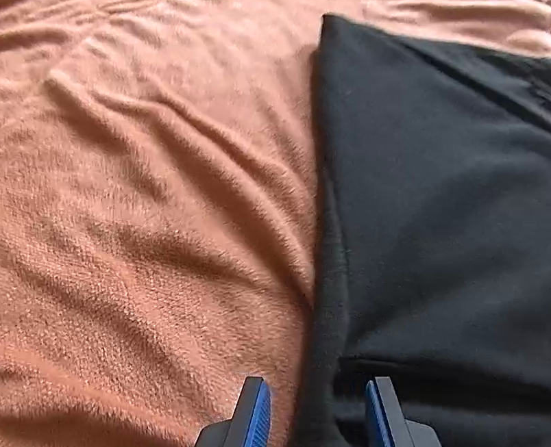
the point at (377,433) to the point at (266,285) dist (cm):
9
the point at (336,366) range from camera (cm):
14
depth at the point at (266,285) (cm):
16
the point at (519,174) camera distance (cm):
23
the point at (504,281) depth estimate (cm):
18
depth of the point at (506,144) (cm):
24
